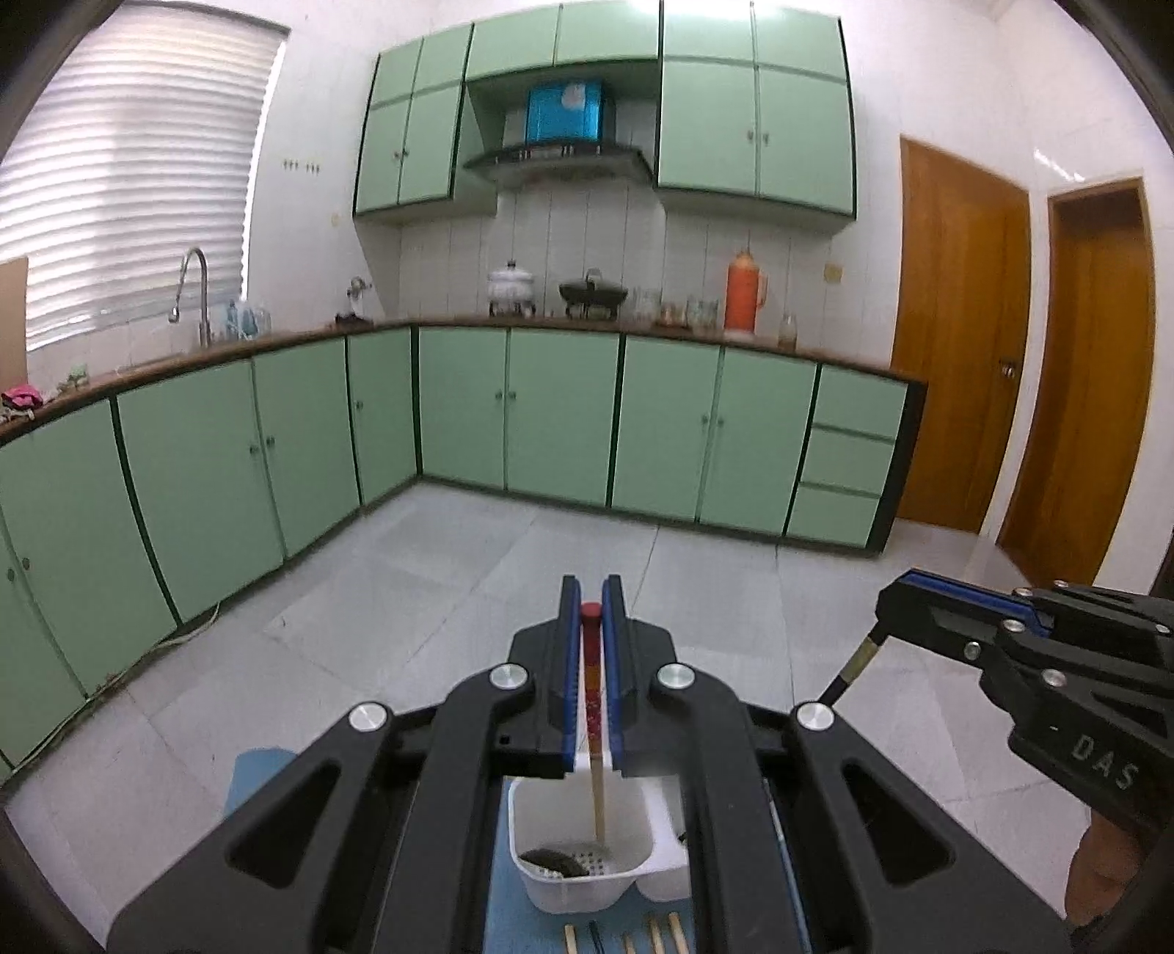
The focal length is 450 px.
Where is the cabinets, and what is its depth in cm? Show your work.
Position in the image: (558, 419)
Edge pixels: (555, 498), (564, 332)
Span in pixels = sqrt((564 - 555)**2 + (498 - 332)**2) = 166 px
True span ~ 68.6 cm
Distance = focal length * true span / span in pixels = 450 * 68.6 / 166 = 186.0 cm
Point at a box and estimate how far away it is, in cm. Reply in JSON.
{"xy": [563, 111], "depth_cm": 151.4}
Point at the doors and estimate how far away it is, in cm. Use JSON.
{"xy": [962, 338], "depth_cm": 162.3}
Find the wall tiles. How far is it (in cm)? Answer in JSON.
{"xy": [646, 243], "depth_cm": 193.4}
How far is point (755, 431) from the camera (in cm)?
158.0
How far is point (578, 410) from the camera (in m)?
1.75
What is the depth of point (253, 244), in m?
1.30
